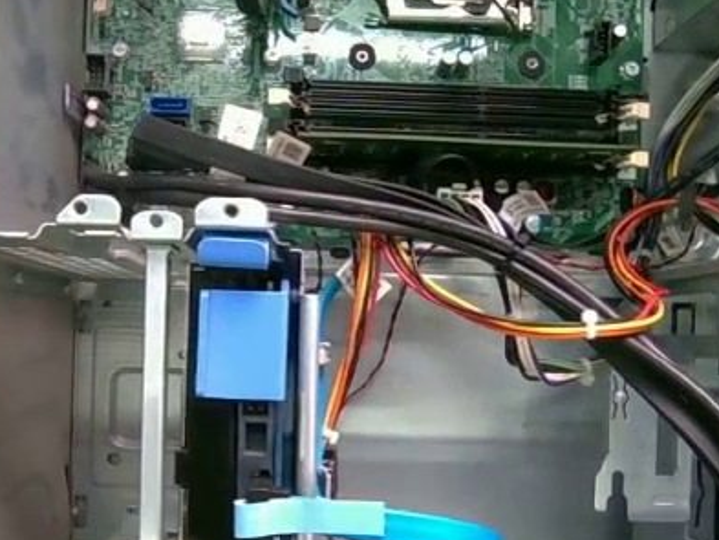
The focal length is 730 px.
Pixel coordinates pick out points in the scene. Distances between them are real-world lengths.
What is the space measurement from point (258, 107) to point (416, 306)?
113 mm

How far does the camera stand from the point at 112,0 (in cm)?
31.8

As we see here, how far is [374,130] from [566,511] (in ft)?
0.632

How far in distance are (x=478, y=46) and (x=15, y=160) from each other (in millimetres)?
201

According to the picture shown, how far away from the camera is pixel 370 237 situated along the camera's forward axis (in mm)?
260

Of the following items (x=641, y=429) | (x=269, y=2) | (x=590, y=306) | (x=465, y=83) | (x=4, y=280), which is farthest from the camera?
(x=465, y=83)

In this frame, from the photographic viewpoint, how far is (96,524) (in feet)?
1.006

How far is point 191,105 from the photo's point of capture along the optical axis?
0.314 metres

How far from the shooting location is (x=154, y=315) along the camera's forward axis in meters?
0.173

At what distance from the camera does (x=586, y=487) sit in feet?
1.094

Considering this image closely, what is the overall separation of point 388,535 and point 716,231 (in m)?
0.225

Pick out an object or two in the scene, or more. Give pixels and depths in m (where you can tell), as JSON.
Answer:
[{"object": "grey metal drive cage", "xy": [110, 442], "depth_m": 0.312}, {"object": "disk", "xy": [249, 476], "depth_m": 0.172}, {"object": "light-blue flat data cable", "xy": [361, 528]}]

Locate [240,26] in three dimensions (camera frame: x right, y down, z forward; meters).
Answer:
(-0.052, -0.106, 0.323)

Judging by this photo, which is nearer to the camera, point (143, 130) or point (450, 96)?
point (143, 130)

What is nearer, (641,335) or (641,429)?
(641,335)

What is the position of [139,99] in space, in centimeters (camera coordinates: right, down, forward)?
(-9.6, -7.4, 31.5)

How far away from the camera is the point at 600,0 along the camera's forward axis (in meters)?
0.340

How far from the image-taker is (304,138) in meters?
0.285
